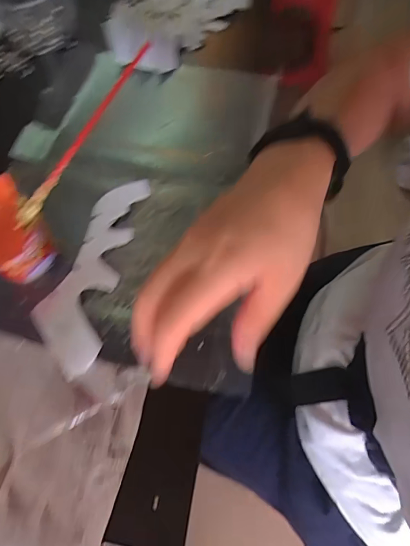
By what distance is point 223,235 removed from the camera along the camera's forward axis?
0.655 ft

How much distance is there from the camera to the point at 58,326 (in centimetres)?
37.2

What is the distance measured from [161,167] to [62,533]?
1.284 ft

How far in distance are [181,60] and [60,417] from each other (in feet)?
1.729

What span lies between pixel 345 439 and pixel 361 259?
0.222 metres

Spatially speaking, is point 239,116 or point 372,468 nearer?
point 372,468

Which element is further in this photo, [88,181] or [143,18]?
[143,18]

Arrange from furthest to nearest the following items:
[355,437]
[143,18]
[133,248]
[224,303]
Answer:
[143,18] → [133,248] → [355,437] → [224,303]

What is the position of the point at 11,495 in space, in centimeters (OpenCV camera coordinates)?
(-16.3, 18.7, 32.2)

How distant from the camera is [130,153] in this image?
1.623 feet

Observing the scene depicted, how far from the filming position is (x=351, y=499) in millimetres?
380

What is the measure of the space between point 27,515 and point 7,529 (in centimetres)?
1.7

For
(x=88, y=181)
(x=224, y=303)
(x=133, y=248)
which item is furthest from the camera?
(x=88, y=181)

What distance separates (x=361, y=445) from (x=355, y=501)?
0.193ft

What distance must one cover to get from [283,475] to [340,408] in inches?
5.04

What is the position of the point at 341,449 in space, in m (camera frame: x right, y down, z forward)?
(0.130, 0.168, 0.374)

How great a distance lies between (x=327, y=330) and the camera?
403 mm

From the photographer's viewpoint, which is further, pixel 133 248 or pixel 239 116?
pixel 239 116

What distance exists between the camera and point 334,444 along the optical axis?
37.4 cm

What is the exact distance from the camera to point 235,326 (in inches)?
8.48

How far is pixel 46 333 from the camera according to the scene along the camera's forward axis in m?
0.370

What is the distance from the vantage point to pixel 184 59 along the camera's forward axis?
0.569 m

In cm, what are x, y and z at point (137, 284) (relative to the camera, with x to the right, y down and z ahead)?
(-7.3, 1.2, 40.2)
